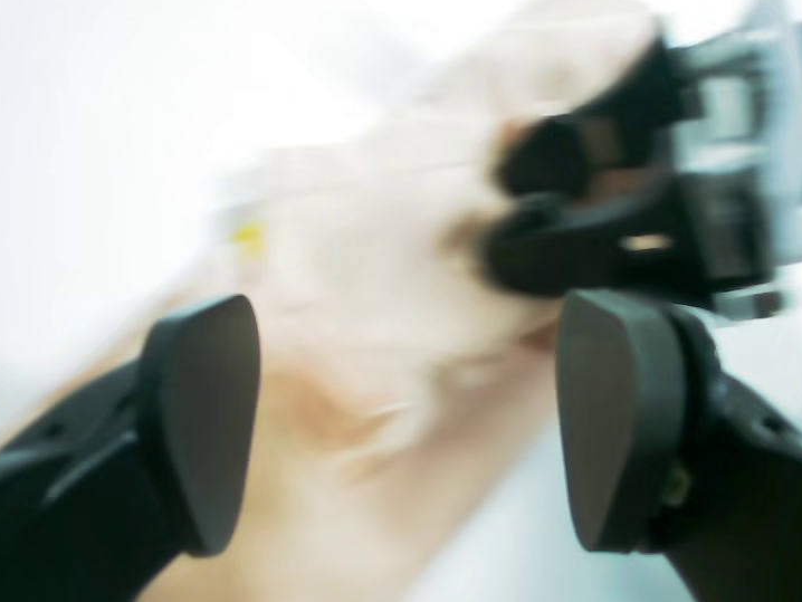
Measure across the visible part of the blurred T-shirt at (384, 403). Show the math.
Real size ≈ 14.4 cm
Edge pixels: (204, 265), (492, 485)
Size in pixels = √((492 - 204)² + (485 - 265)²) = 362 px
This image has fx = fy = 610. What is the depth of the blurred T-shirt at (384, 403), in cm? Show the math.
Distance = focal length · real size / size in pixels = 610 · 14.4 / 362 = 24.3 cm
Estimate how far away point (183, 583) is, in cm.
21.0
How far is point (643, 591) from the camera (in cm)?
26.2
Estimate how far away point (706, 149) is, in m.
0.180
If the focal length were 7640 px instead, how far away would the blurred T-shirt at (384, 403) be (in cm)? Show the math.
Distance = focal length · real size / size in pixels = 7640 · 14.4 / 362 = 303.9 cm
